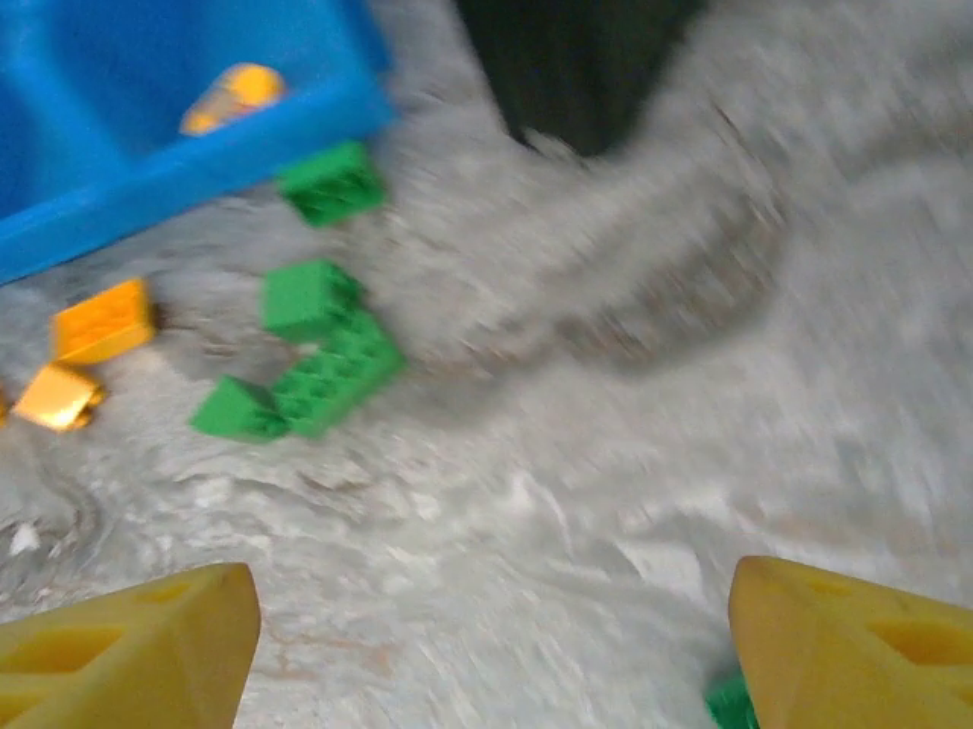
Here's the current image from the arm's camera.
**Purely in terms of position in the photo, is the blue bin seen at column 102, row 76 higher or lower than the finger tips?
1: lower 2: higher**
2

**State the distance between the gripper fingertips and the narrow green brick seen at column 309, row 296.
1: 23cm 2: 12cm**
1

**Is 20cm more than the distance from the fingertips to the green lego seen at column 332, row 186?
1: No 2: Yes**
1

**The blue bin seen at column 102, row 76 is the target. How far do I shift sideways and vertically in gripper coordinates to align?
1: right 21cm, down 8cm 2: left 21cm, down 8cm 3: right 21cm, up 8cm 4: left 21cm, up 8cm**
4

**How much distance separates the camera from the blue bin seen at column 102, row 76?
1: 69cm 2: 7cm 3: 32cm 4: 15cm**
3

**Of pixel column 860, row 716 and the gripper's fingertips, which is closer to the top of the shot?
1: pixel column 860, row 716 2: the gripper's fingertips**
2

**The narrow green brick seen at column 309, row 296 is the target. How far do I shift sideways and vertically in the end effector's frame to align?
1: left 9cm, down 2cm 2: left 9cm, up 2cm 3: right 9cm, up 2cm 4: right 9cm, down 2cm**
1

